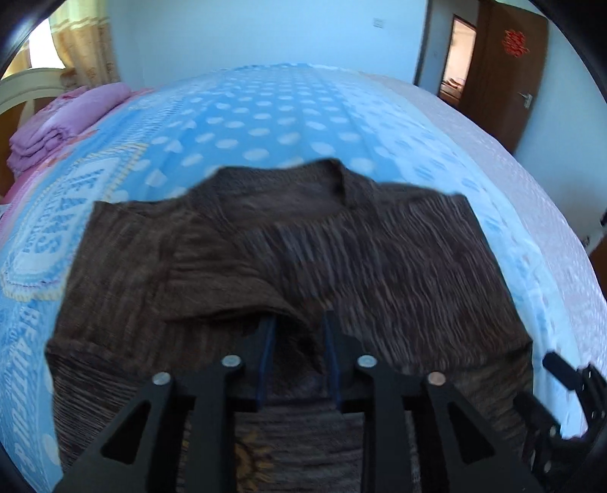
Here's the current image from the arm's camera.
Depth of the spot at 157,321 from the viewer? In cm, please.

Approx. 13.9 centimetres.

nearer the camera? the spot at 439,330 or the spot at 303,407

The spot at 303,407.

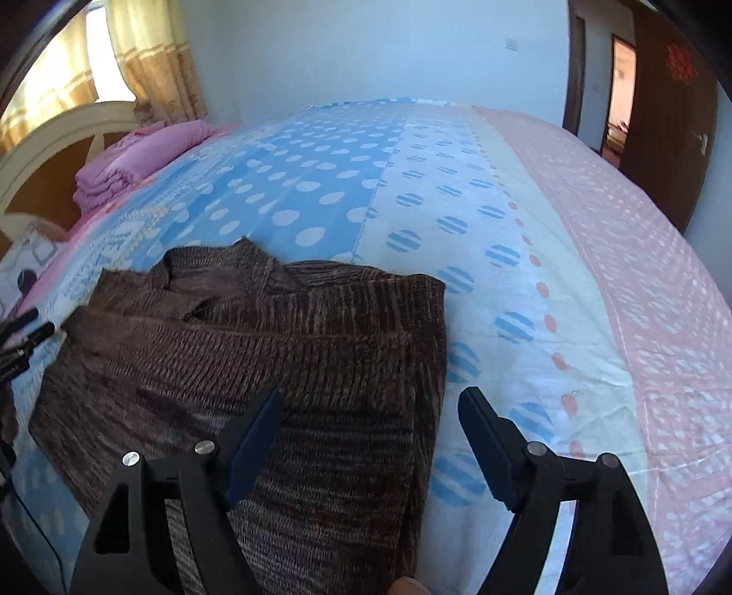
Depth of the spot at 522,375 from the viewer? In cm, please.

Approx. 15.4 centimetres.

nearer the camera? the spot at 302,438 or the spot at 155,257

The spot at 302,438.

